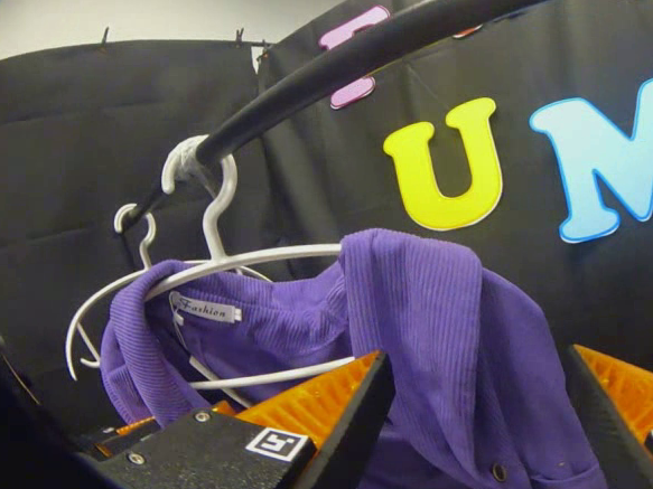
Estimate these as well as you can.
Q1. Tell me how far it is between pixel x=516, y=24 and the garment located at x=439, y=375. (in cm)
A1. 91.3 centimetres

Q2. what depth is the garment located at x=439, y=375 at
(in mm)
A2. 204 millimetres

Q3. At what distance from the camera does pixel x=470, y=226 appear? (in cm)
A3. 78.5 centimetres

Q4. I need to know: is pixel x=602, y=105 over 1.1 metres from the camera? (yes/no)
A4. No

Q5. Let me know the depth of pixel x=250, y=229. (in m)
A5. 1.238 metres

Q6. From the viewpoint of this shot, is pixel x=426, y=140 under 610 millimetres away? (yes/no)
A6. No

